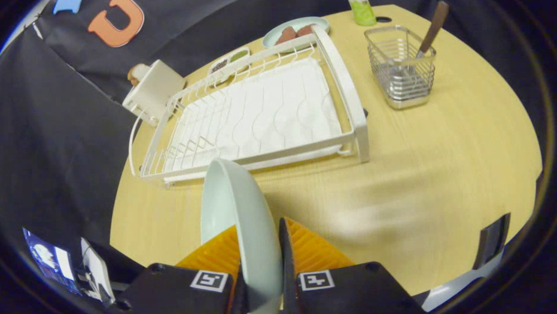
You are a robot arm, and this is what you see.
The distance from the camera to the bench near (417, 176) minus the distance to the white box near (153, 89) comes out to -25.1 centimetres.
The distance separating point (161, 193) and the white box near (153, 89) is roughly 34.9 centimetres.
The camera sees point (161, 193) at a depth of 38.7 centimetres.
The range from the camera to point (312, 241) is 11.0 centimetres.
